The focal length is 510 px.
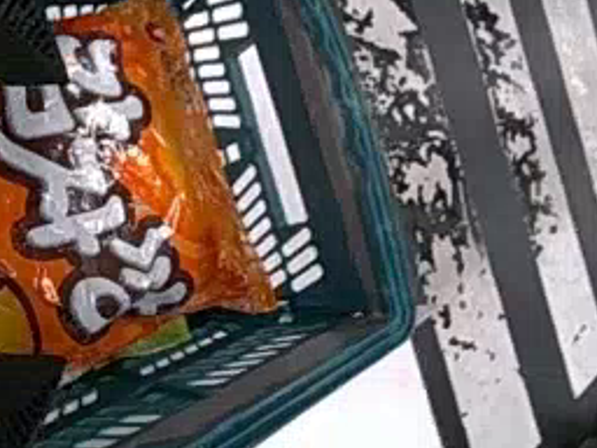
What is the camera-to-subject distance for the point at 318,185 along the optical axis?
0.223 meters

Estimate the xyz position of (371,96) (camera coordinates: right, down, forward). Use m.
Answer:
(0.230, -0.408, 1.645)

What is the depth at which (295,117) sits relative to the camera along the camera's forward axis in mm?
222

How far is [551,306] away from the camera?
7.161ft

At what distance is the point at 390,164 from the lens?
5.427 feet

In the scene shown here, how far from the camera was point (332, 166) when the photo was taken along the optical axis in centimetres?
21.5

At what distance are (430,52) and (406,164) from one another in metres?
0.482

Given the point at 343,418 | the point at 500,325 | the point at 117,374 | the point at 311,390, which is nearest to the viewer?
the point at 311,390

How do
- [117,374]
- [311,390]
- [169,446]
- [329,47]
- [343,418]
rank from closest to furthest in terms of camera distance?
[169,446] < [311,390] < [329,47] < [117,374] < [343,418]

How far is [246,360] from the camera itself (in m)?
0.213

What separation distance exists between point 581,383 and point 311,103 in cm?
246.2

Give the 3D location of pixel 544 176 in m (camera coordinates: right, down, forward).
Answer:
(1.060, -0.209, 2.297)

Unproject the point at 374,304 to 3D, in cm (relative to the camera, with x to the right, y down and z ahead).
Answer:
(3.1, 3.4, 21.6)

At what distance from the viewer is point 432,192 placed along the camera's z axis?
5.829 ft

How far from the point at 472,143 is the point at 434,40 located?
0.407m

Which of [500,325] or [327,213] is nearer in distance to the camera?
[327,213]

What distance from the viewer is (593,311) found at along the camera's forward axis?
7.929 ft

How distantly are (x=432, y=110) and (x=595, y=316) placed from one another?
4.352 feet

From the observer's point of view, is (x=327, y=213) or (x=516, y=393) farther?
(x=516, y=393)

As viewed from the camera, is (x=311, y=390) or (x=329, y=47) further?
(x=329, y=47)

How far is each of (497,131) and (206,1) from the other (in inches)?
80.84

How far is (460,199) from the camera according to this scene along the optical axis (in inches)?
73.63

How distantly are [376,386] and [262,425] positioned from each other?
0.908 feet
